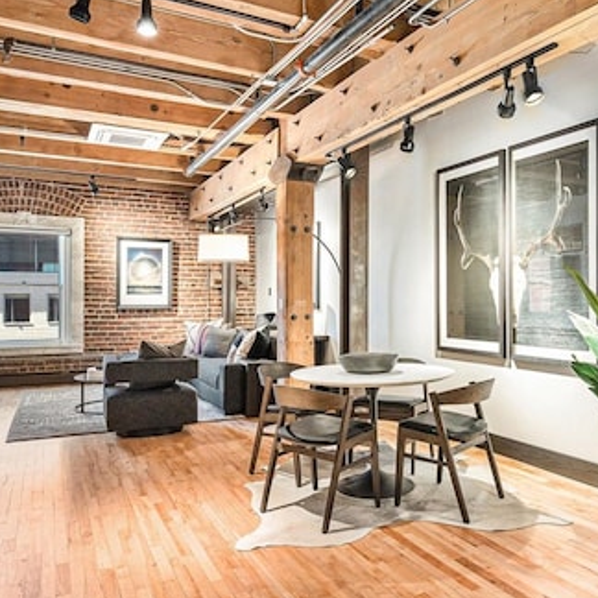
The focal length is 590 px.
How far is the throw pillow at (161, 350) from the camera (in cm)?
497.9
